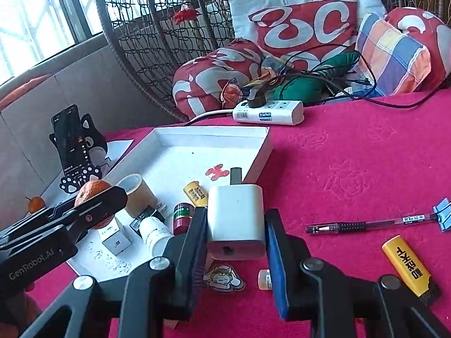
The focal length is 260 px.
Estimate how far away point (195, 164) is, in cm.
43.9
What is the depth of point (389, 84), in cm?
44.5
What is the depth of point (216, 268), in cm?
24.6
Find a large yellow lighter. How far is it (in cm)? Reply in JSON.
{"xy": [415, 275], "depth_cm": 16.6}
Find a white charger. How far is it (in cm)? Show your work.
Location: (235, 215)
Edges: (207, 215), (263, 212)
Apparent size = √((263 − 207)² + (215 − 212)²) = 56 px
Physical size ≈ 2.5 cm
Depth = focal length × physical size / apparent size = 260 × 2.5 / 56 = 11.6 cm
